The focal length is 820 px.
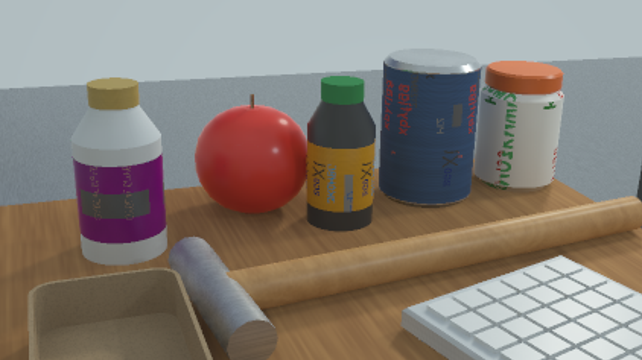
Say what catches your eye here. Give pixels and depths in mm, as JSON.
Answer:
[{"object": "jar", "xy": [519, 125], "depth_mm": 631}, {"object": "bottle", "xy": [119, 176], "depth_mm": 504}, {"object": "can", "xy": [428, 126], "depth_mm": 595}]

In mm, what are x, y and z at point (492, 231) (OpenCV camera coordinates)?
(111, 34, 521)

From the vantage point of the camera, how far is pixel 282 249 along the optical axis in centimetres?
54.8

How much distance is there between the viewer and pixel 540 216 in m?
0.542

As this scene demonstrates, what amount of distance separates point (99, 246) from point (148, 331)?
99mm

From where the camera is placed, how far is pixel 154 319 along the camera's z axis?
0.455 meters

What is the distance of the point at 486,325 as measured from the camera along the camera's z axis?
42.2 cm

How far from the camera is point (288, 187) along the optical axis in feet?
1.903

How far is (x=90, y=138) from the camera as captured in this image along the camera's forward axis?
1.643 feet

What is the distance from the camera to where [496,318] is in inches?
16.91

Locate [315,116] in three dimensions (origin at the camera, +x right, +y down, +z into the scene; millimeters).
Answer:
(-3, -44, 565)

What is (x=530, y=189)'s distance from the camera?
2.139 ft
